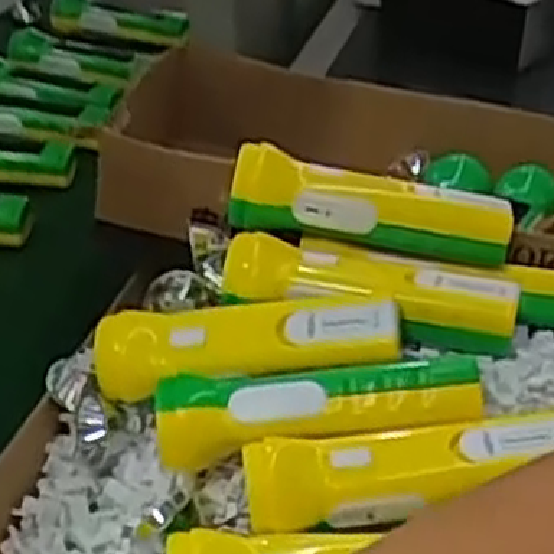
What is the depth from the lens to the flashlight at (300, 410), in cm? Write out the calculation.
Edges: (154, 426), (485, 400)
Actual size across the view ~ 16.8 cm
Size in pixels = sqrt((485 - 154)**2 + (426 - 400)**2) = 332 px
Focal length ~ 1100 px
Distance = focal length * actual size / size in pixels = 1100 * 16.8 / 332 = 55.7 cm
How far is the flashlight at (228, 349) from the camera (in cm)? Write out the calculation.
Edges: (93, 358), (401, 337)
Actual size across the view ~ 16.5 cm
Size in pixels = sqrt((401 - 93)**2 + (358 - 337)**2) = 309 px
Distance = focal length * actual size / size in pixels = 1100 * 16.5 / 309 = 58.7 cm
